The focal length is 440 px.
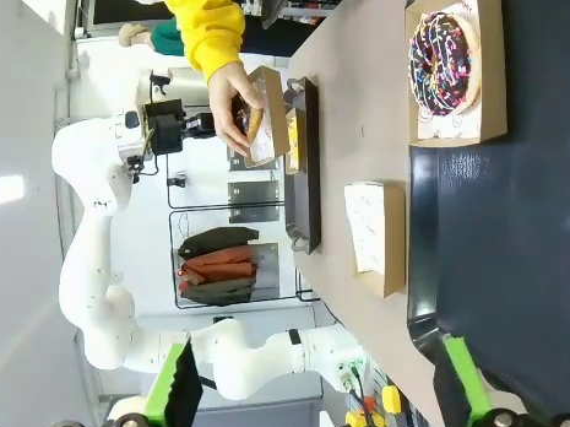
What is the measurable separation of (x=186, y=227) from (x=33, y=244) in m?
1.564

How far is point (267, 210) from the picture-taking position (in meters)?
4.467

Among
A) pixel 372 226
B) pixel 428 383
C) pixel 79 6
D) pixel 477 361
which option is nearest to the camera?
pixel 477 361

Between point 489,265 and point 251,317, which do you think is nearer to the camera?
point 489,265

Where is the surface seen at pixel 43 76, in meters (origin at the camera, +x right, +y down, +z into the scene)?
(-2.148, -1.216, 3.422)

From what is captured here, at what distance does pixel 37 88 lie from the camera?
3.344m

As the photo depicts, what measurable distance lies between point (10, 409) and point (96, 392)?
1756 mm

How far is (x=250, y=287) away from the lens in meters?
4.402

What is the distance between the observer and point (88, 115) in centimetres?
409.0

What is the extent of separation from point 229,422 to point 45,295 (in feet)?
7.866

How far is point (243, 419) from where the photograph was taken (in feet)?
14.773

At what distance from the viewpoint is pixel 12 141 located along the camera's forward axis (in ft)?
9.737

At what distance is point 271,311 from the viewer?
4.556 metres

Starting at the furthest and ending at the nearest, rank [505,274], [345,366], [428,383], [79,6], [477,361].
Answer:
[79,6], [345,366], [428,383], [477,361], [505,274]

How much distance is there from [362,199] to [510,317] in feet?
1.099

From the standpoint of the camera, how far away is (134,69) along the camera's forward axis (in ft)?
13.432

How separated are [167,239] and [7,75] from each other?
2.241m

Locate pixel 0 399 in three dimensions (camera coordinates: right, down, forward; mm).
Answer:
(-2037, 1292, 2507)

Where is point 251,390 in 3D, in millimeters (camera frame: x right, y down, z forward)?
(-85, 440, 1045)

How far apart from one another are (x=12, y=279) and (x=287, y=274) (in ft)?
8.706

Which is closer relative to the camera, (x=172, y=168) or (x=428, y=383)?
(x=428, y=383)

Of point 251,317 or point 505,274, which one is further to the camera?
point 251,317

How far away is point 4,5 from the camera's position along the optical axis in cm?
259.8
